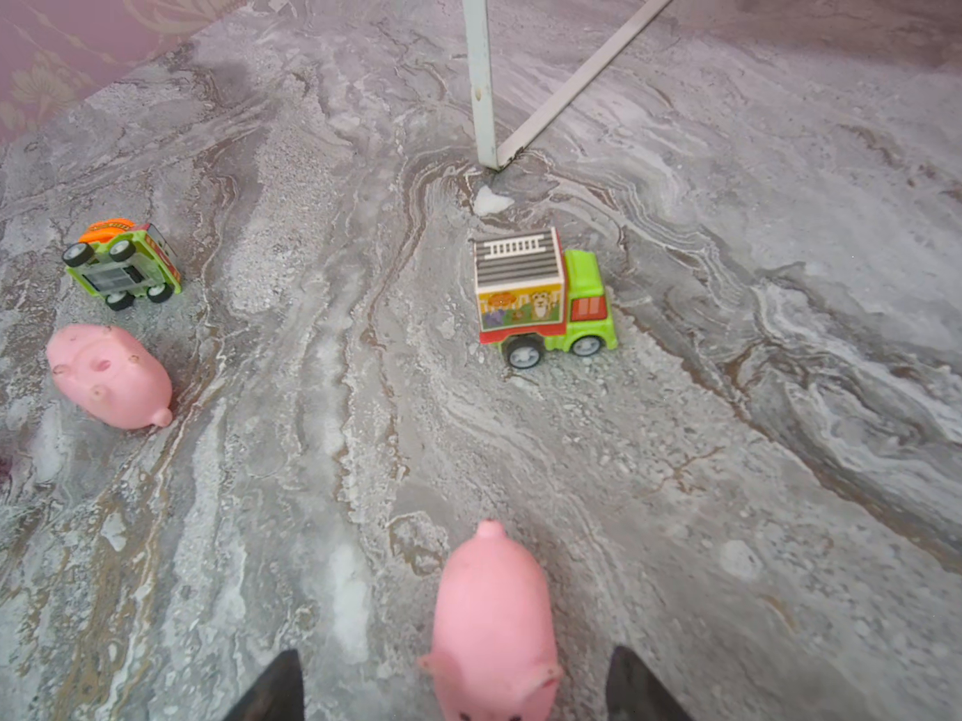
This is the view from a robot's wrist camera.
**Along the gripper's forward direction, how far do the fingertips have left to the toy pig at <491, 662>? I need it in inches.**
0.3 inches

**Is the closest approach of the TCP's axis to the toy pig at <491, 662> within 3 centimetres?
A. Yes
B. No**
A.

